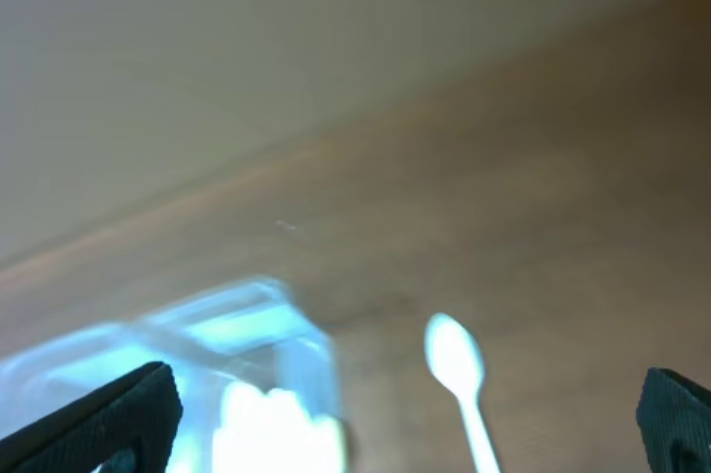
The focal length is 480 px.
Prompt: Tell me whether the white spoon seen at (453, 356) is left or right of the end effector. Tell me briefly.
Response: That's right.

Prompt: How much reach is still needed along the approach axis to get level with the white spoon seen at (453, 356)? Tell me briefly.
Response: Approximately 9.0 inches.

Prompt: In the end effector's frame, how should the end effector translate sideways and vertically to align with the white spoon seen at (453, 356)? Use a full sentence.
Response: The gripper should go 1.3 inches to the right and 7.5 inches down.

